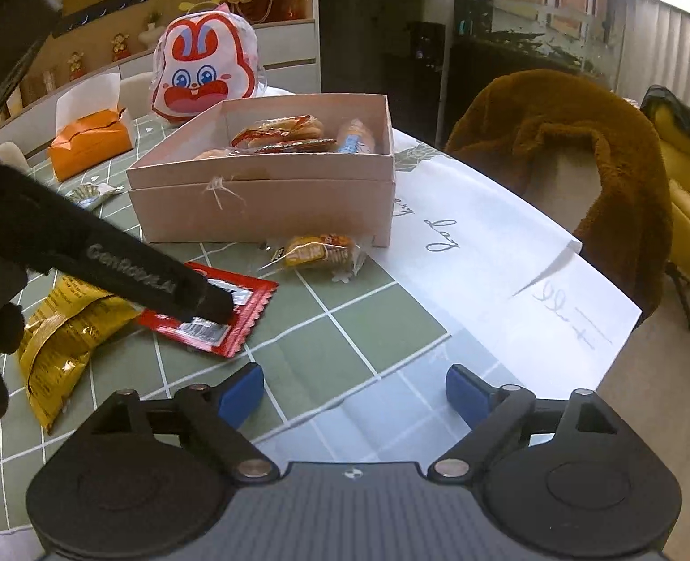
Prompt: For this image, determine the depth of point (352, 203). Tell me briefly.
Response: The depth of point (352, 203) is 213mm.

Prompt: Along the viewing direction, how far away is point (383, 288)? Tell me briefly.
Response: Relative to the camera, point (383, 288) sits at a depth of 205mm.

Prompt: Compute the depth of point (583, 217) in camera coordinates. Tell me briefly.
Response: From the viewpoint of this photo, point (583, 217) is 430mm away.

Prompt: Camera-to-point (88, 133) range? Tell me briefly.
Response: Looking through the camera, point (88, 133) is about 394mm away.

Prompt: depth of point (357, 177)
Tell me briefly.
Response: Looking through the camera, point (357, 177) is about 201mm away.

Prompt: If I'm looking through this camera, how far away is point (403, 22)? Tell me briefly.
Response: From the viewpoint of this photo, point (403, 22) is 1954mm away.

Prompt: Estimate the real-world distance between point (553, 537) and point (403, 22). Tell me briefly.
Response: Taking depth into account, point (553, 537) and point (403, 22) are 2806mm apart.

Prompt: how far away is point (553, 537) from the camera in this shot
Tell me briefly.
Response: From the viewpoint of this photo, point (553, 537) is 32mm away.

